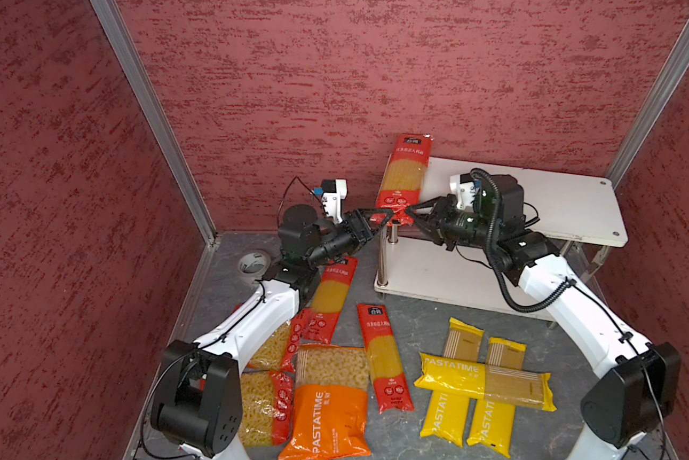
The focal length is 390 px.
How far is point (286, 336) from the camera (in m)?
0.957
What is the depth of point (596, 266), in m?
0.820
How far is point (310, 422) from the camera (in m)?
0.828
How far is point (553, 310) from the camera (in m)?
0.555
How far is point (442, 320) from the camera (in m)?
1.037
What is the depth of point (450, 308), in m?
1.053
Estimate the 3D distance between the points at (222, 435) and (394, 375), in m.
0.492
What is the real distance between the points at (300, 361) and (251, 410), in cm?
14.8
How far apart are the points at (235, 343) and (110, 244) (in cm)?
51.2
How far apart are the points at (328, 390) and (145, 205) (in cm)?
62.4
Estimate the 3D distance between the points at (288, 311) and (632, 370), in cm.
47.2
